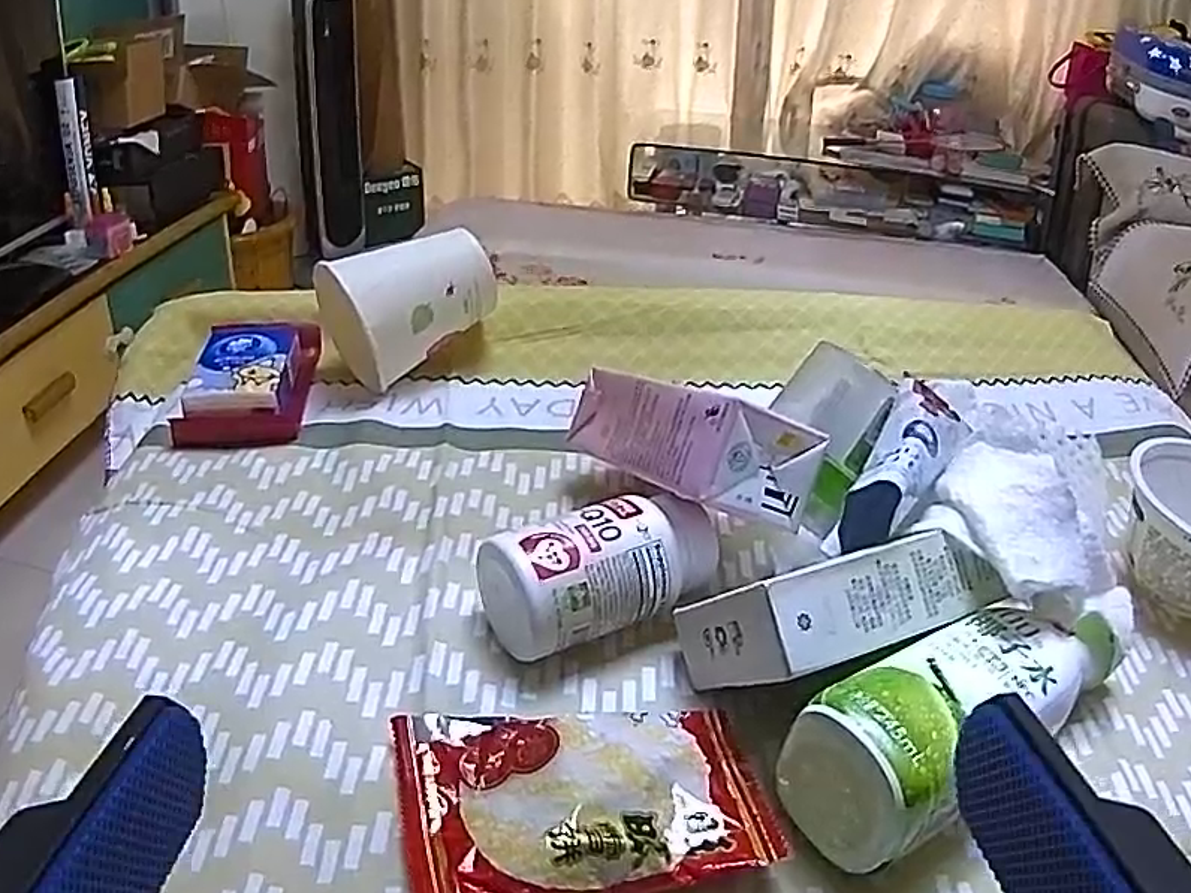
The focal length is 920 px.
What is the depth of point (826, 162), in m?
2.65
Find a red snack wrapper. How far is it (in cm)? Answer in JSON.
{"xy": [584, 812], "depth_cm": 26.2}
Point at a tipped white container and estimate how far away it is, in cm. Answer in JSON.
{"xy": [412, 304], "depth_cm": 49.4}
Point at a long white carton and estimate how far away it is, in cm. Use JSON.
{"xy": [838, 625], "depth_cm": 27.5}
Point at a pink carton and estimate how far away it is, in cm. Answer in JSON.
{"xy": [696, 439], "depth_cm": 33.8}
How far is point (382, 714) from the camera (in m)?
0.32
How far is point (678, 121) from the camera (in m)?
2.94
